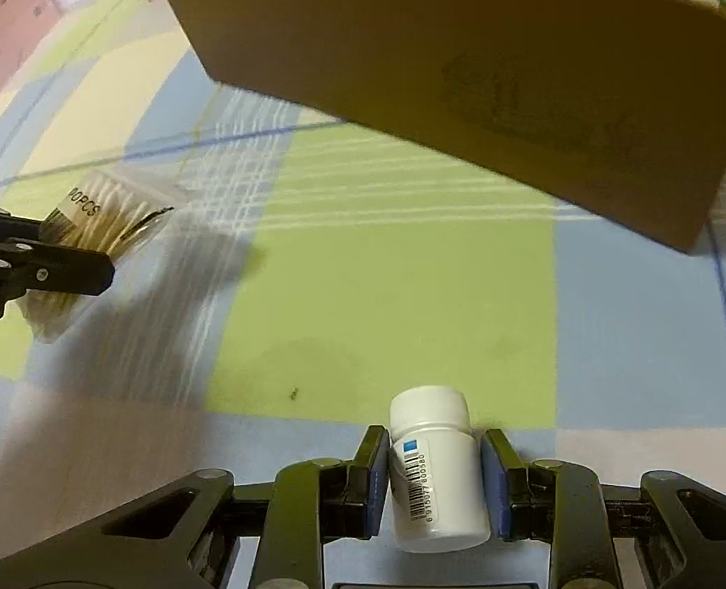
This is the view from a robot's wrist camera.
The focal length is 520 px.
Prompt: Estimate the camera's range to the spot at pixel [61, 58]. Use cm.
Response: roughly 49.7 cm

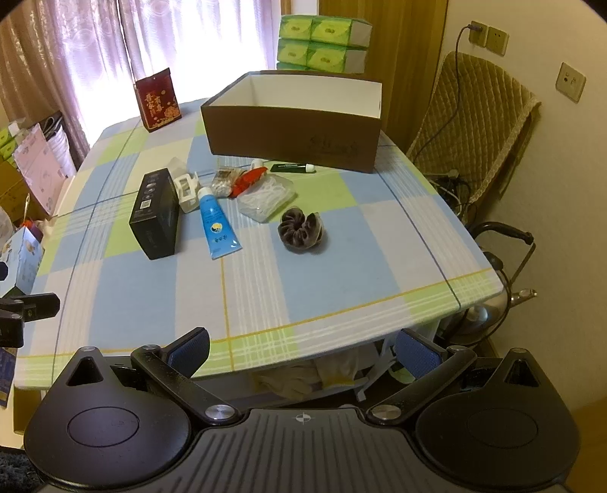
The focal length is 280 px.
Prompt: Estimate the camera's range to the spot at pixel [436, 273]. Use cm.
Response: roughly 37.1 cm

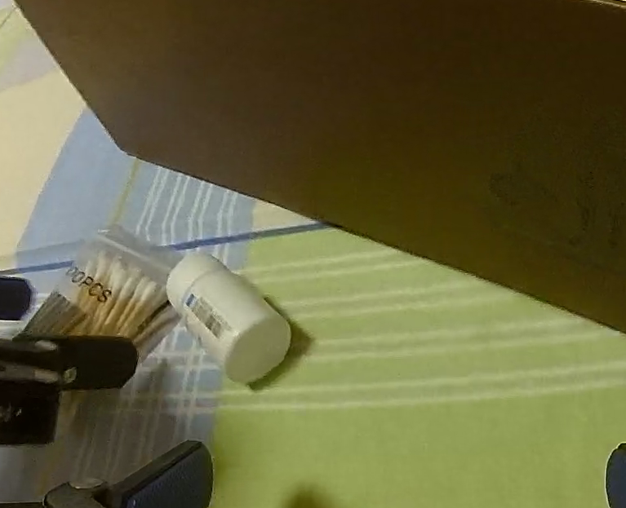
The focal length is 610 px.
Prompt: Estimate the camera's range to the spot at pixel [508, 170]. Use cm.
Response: roughly 14.1 cm

